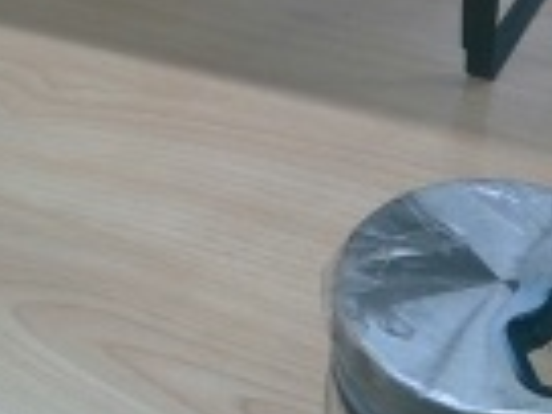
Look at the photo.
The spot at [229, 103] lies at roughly 42.7 cm from the camera.
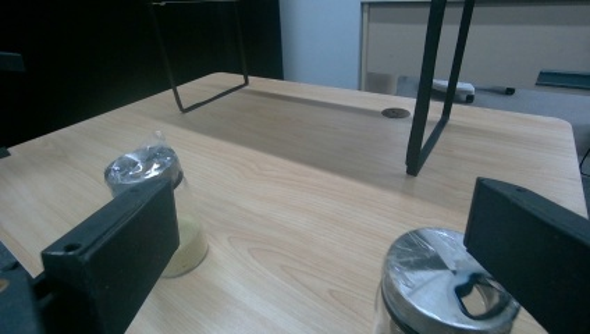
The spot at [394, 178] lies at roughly 40.7 cm from the camera.
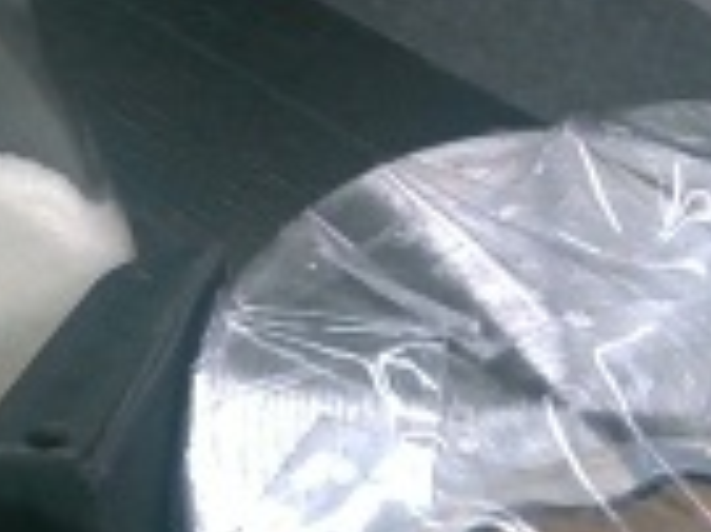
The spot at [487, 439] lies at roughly 8.4 cm from the camera.
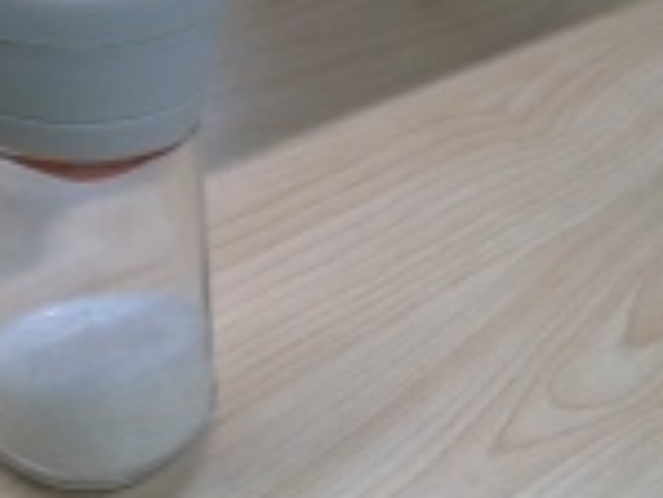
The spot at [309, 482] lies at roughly 29.5 cm from the camera.
